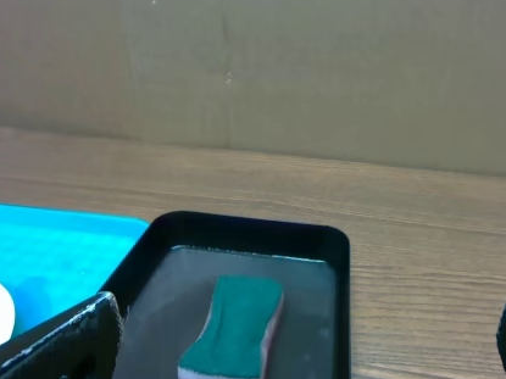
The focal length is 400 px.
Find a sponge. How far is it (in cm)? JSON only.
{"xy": [222, 364], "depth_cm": 25.1}
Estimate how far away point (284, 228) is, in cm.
38.4
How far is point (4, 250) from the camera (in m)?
0.38
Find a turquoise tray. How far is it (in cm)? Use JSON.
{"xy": [49, 251], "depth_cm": 38.1}
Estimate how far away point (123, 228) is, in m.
0.41
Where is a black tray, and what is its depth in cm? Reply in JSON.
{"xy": [209, 233], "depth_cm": 39.3}
